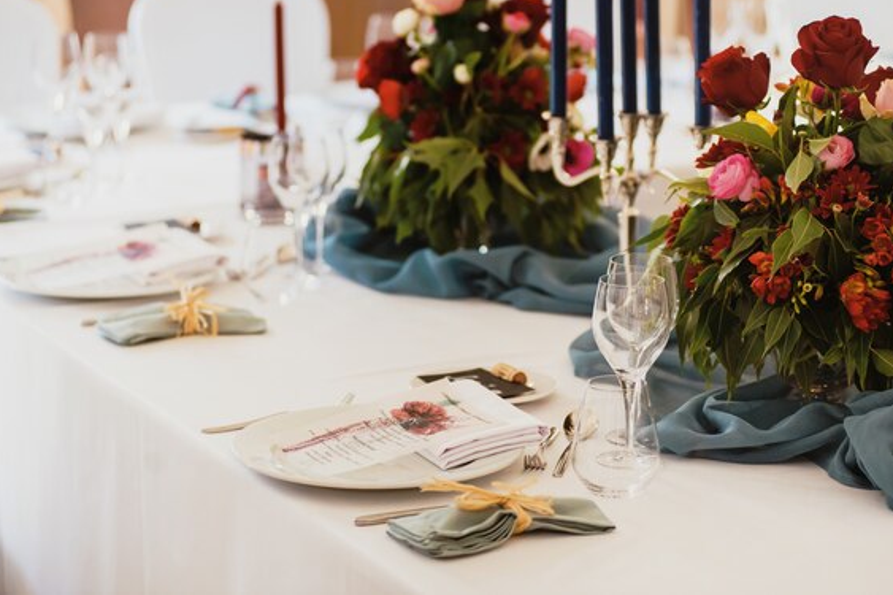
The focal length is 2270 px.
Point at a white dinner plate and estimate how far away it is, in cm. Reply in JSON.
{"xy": [370, 476], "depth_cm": 200.6}
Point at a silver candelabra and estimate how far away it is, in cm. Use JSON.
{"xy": [606, 170], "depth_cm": 248.4}
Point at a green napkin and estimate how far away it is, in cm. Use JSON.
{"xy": [490, 527], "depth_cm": 190.9}
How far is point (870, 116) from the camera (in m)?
2.110
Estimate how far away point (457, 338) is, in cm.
249.6
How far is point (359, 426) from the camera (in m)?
2.106
